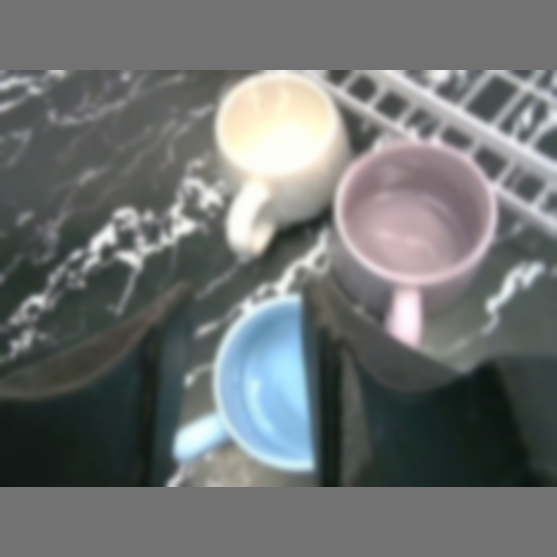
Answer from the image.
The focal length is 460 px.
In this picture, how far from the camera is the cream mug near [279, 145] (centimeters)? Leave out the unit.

33.4

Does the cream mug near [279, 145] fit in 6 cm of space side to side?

no

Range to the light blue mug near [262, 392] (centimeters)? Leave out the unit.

27.0

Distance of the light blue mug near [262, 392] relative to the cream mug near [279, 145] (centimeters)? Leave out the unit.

17.0

